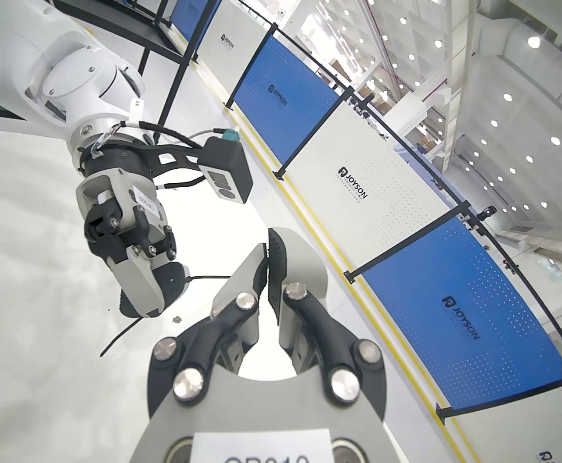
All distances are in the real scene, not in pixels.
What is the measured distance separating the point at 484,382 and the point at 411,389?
514 millimetres

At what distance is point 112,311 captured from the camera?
0.941ft

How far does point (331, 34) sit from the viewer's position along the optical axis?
406.5 centimetres

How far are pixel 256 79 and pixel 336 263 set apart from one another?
1619 millimetres

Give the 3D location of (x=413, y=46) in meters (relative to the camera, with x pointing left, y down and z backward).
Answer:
(-2.164, -2.863, -3.421)

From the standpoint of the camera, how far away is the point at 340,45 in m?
4.21

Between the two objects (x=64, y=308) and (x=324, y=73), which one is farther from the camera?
(x=324, y=73)

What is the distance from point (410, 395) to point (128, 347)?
2.22 meters

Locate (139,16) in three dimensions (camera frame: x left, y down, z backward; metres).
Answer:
(0.479, -0.675, -0.656)

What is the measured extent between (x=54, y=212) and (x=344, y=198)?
1.55 meters

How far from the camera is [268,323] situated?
1.490ft

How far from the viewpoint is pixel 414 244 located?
57.60 inches

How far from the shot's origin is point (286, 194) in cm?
170.8

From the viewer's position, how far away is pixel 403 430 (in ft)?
4.43

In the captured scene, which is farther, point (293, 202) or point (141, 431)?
point (293, 202)

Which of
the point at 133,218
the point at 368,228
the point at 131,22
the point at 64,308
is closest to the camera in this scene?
the point at 133,218

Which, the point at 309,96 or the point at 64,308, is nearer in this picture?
the point at 64,308

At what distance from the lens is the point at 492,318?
134.6 cm

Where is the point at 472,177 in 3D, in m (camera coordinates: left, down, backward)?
(-4.357, -0.944, -4.827)

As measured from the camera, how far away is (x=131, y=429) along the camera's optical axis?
22.2 cm

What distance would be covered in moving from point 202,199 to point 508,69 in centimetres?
437.0

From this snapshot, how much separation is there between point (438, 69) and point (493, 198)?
3293mm

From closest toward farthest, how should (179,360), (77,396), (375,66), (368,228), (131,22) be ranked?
(179,360), (77,396), (131,22), (368,228), (375,66)
